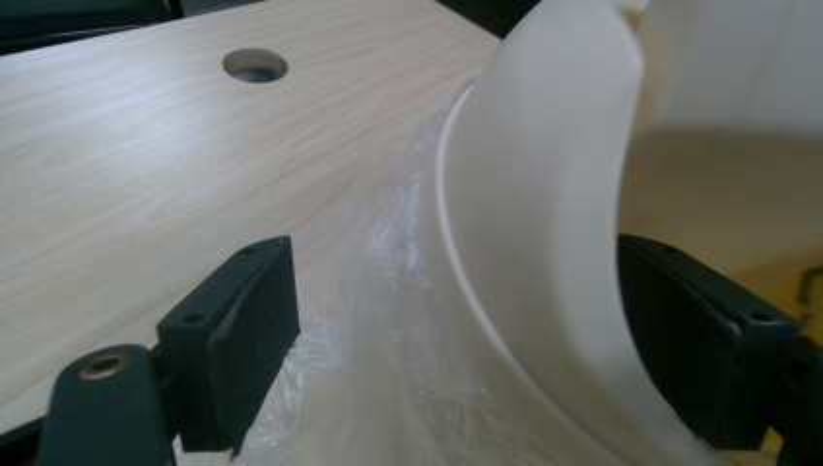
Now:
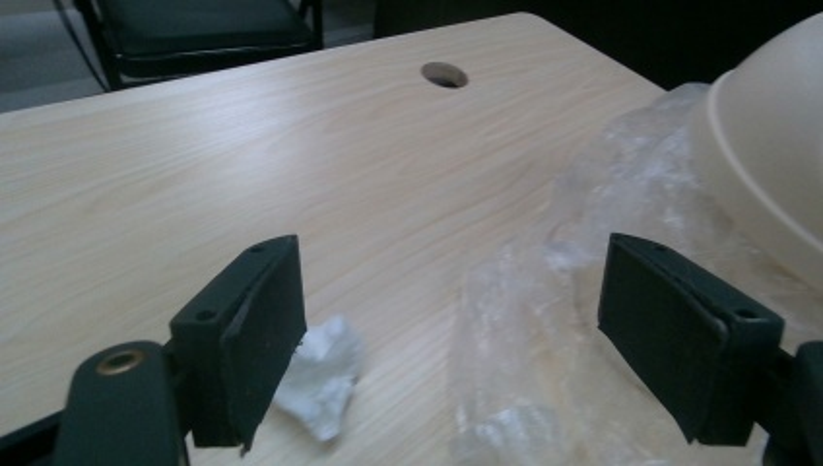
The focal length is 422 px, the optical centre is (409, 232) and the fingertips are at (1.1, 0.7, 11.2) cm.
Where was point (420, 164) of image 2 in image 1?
[188, 198]
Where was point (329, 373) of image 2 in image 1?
out of view
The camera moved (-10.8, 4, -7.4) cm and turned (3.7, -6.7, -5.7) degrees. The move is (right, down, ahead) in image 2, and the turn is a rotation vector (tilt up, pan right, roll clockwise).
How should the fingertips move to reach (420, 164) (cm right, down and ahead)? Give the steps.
Match in image 1: (188, 198)
Lens distortion: small
Without the rotation = (188, 198) rotated by (-3.7, 6.7, 5.7) degrees = (251, 208)
Shift in x = 251 − 420 = -169 px
Pixels from centre = 251 − 409 = -158 px
Depth = (focal length × move right − pixels from centre × move ahead) / shift = (422 × (-10.8) − (-158) × (-7.4)) / (-169) = (-4557.6 − 1169.2) / (-169) = -5726.8 / (-169) = 33.9 cm
Right of the camera = (x − centre x) × depth / focal length = (420 − 409) × 33.9 / 422 = 0.9 cm
Down from the camera = (y − centre y) × depth / focal length = (164 − 232) × 33.9 / 422 = -5.5 cm
Offset = (right, down, depth) − fingertips = (0.9, -5.5, 33.9) − (1.1, 0.7, 11.2) = (-0.2, -6.2, 22.7) cm
Between the fingers? no
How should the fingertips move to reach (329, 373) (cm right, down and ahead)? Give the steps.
Match in image 1: out of view, so can't triangulate
Depth by eye ≈ 19.0 cm
Right of the camera = (x − centre x) × depth / focal length = (329 − 409) × 19.0 / 422 = -3.6 cm
Down from the camera = (y − centre y) × depth / focal length = (373 − 232) × 19.0 / 422 = 6.3 cm
Offset = (right, down, depth) − fingertips = (-3.6, 6.3, 19.0) − (1.1, 0.7, 11.2) = (-4.7, 5.6, 7.8) cm
Between the fingers? no
